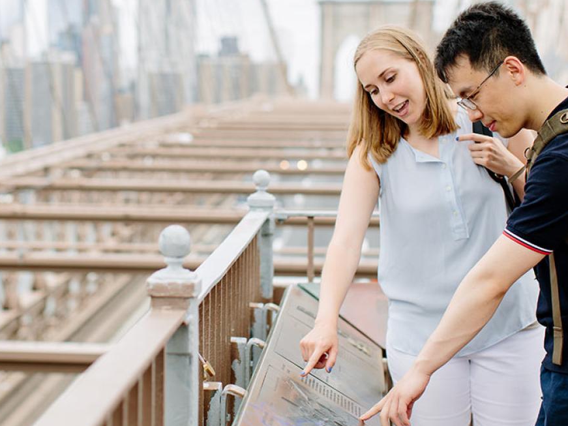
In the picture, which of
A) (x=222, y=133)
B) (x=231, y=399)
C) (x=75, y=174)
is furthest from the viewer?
(x=222, y=133)

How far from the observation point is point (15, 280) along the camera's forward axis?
371 inches

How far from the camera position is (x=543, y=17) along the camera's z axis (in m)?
23.3

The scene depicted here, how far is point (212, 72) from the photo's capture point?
80.6ft

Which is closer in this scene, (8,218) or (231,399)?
(231,399)

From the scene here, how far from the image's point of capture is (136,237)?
42.9 ft

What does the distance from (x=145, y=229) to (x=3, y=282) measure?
4.56 meters

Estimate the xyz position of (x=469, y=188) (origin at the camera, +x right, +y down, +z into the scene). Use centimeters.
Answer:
(40, -5, 175)

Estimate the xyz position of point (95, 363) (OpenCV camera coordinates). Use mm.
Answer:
(-248, 198, 1071)

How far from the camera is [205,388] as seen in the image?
5.84ft

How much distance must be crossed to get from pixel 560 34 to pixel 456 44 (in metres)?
22.6

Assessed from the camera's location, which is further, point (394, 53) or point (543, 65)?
point (394, 53)

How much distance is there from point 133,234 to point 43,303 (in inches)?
118

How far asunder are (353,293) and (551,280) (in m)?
1.95

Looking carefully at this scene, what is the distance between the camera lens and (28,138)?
9.80 m

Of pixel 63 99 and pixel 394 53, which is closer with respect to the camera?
pixel 394 53

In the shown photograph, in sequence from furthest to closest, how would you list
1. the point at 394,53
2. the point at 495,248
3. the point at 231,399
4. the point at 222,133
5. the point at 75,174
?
the point at 222,133 > the point at 75,174 > the point at 231,399 > the point at 394,53 > the point at 495,248

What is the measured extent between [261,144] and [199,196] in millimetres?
4743

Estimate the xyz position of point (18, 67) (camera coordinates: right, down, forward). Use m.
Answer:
(-2.98, -1.63, 9.15)

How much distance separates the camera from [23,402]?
927 cm

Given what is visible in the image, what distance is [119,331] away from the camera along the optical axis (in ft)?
40.6

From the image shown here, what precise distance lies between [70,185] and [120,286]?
22.6ft

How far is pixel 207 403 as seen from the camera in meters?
1.82
